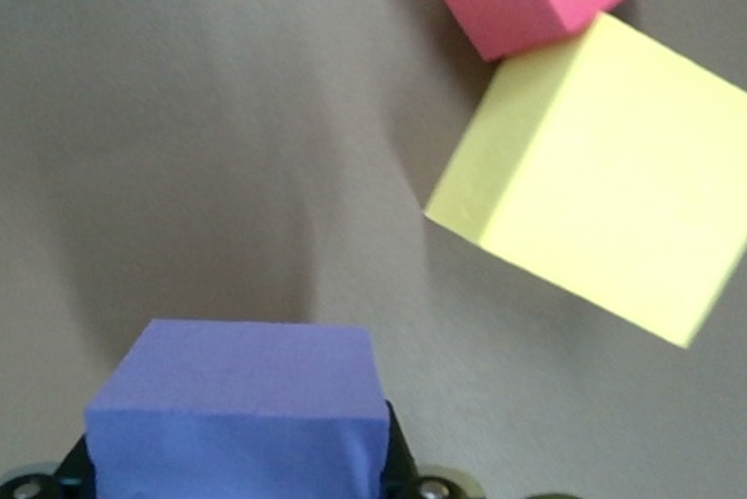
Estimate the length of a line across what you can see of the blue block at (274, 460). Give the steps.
Real size ≈ 5.7 cm
Endpoints: (93, 460), (385, 460)
Apparent size = 385 − 93 = 292 px
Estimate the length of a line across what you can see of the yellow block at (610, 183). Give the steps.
Real size ≈ 6.2 cm
Endpoints: (556, 283), (681, 56)
Apparent size = √((681 − 556)² + (283 − 56)²) = 259 px
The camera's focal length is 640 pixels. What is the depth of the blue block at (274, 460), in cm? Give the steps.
Distance = focal length × real size ÷ apparent size = 640 × 5.7 ÷ 292 = 12.5 cm
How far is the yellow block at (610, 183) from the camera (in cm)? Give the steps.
Distance = focal length × real size ÷ apparent size = 640 × 6.2 ÷ 259 = 15.3 cm
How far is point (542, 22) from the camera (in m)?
0.160
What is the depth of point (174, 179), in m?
0.211
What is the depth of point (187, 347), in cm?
15.6
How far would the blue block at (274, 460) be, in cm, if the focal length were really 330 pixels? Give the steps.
Distance = focal length × real size ÷ apparent size = 330 × 5.7 ÷ 292 = 6.4 cm
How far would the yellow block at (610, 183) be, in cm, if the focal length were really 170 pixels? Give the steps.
Distance = focal length × real size ÷ apparent size = 170 × 6.2 ÷ 259 = 4.1 cm
